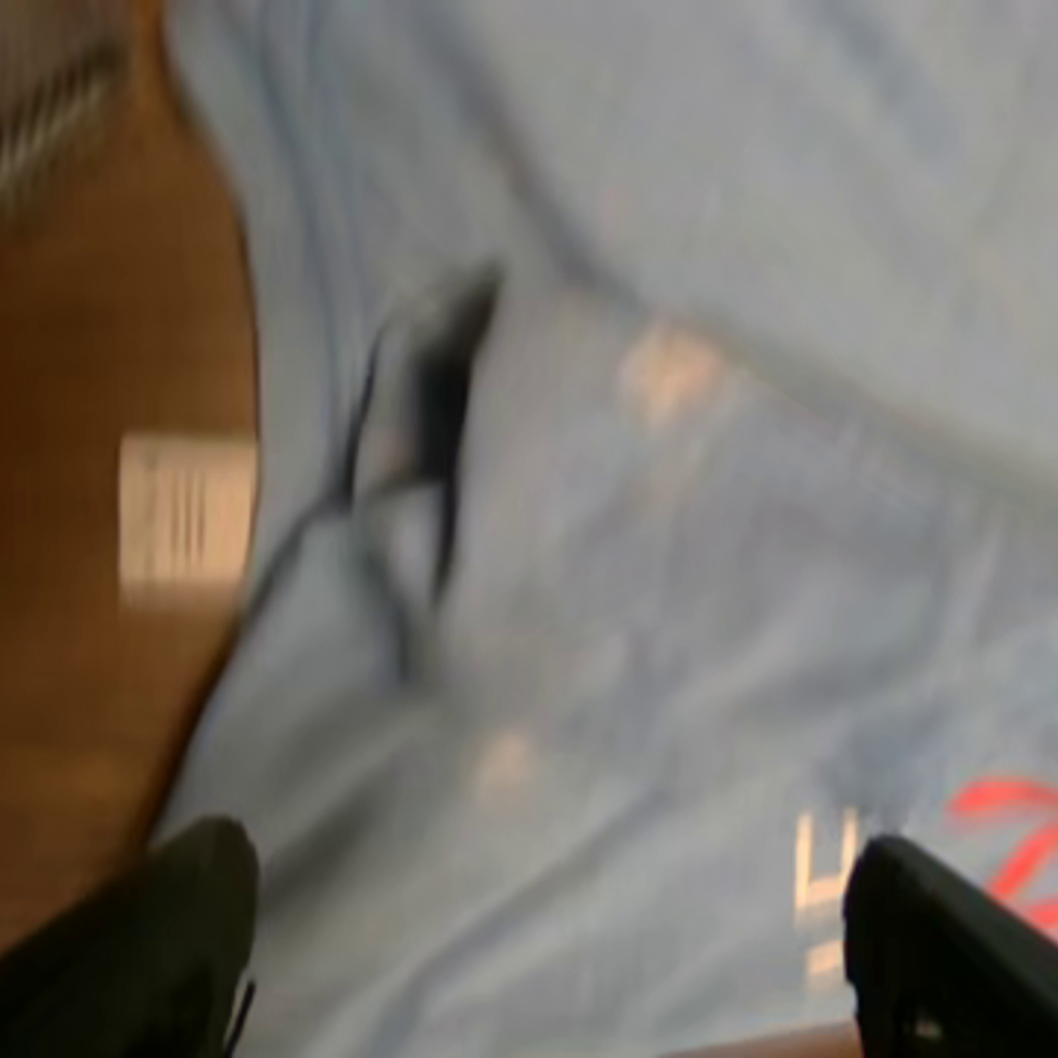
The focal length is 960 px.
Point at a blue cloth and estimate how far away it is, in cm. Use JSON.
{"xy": [977, 509], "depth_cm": 23.5}
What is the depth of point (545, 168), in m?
0.194
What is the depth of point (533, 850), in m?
0.203
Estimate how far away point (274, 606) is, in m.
0.182
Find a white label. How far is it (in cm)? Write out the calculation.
Position in the image: (186, 474)
Endpoints: (186, 587), (190, 438)
Size in pixels = sqrt((190 - 186)^2 + (587 - 438)^2) = 149 px
Actual size: about 2.8 cm
Depth = focal length * actual size / size in pixels = 960 * 2.8 / 149 = 18.0 cm
